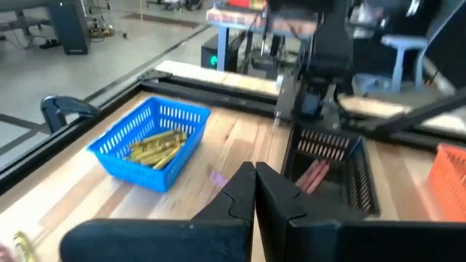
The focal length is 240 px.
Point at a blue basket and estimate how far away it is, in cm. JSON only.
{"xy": [162, 115], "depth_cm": 41.5}
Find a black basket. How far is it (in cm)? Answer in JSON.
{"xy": [337, 146], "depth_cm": 38.3}
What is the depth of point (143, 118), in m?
0.389
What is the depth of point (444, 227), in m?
0.035
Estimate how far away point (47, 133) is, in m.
1.697
